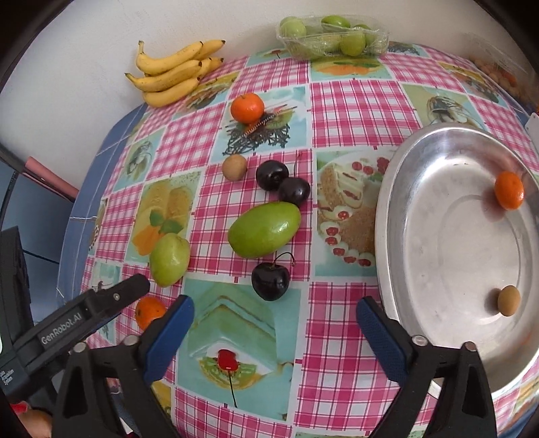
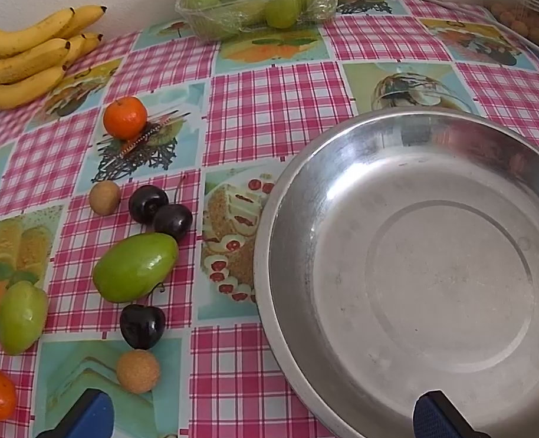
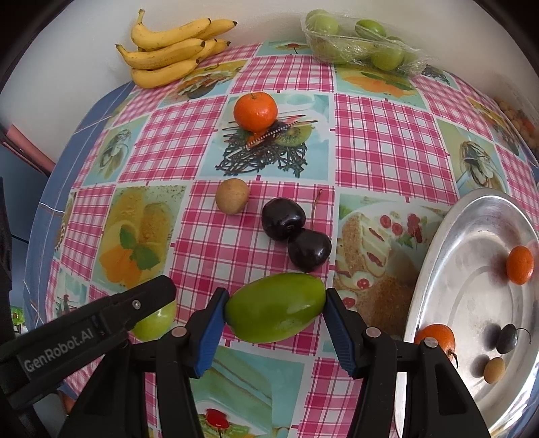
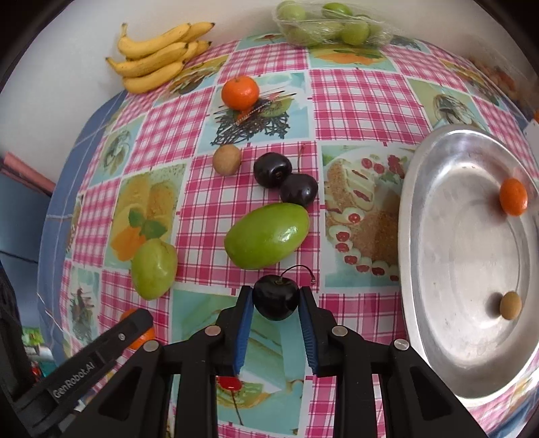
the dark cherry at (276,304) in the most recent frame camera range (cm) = 11.4
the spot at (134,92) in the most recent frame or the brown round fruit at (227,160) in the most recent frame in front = brown round fruit at (227,160) in the most recent frame
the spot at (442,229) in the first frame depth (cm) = 12.6
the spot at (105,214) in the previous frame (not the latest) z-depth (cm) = 18.9
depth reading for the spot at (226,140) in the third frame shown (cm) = 18.4
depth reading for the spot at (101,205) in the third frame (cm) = 19.5
